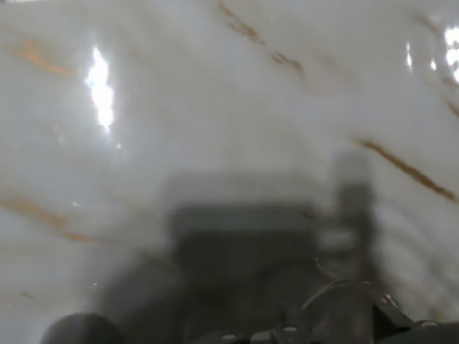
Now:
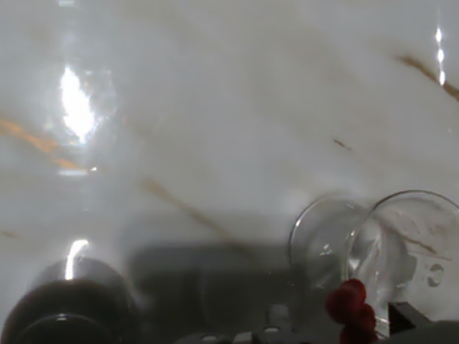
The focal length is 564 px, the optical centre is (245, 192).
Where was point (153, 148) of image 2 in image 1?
[144, 222]
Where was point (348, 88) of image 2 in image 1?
[313, 168]
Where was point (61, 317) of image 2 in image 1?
out of view
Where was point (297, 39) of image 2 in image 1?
[269, 128]
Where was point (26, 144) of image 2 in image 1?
[39, 221]
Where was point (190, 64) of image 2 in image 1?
[177, 151]
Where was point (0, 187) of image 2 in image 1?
[18, 256]
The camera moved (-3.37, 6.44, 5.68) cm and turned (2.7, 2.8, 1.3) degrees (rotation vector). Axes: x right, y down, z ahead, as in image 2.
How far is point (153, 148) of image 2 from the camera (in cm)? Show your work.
In image 1: (144, 222)
Lens distortion: small
Corrected for the turn = (144, 222) rotated by (-2.7, -2.8, -1.3) degrees = (116, 252)
Shift in y = 252 - 148 = 104 px
Pixels from centre = 252 - 192 = 60 px
Depth = (focal length × move down - pixels from centre × move ahead) / shift = (564 × 6.44 - 60 × 5.68) / 104 = (3632.16 - 340.8) / 104 = 3291.36 / 104 = 31.6 cm
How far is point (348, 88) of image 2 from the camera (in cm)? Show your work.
In image 1: (313, 168)
Lens distortion: small
Corrected for the turn = (313, 168) rotated by (-2.7, -2.8, -1.3) degrees = (285, 193)
Shift in y = 193 - 88 = 105 px
Pixels from centre = 193 - 192 = 1 px
Depth = (focal length × move down - pixels from centre × move ahead) / shift = (564 × 6.44 - 1 × 5.68) / 105 = (3632.16 - 5.68) / 105 = 3626.48 / 105 = 34.5 cm
